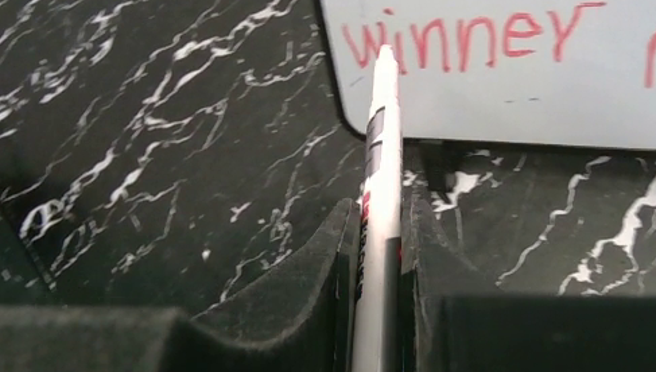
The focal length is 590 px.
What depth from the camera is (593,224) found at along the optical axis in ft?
1.005

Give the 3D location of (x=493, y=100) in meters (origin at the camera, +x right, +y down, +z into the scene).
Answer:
(0.090, -0.046, 0.304)

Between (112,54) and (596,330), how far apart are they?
21.24 inches

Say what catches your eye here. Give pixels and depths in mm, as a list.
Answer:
- white marker (379, 166): 151 mm

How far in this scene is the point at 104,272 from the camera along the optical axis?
1.418ft

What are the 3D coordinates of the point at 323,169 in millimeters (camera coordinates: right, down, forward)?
(-1, -12, 391)

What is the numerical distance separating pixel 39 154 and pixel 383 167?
0.432 m

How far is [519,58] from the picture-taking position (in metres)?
0.285

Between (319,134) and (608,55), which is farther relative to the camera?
(319,134)

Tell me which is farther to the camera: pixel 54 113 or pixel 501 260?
pixel 54 113

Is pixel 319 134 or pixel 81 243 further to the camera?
pixel 81 243

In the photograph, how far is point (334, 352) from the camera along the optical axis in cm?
9.1

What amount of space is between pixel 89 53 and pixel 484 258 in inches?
15.42

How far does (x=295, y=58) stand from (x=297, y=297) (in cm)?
36.7

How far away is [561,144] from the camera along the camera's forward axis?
30.2 cm

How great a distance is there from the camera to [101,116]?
0.495m

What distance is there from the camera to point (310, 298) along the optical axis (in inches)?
3.38

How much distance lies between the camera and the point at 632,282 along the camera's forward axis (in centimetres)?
28.8
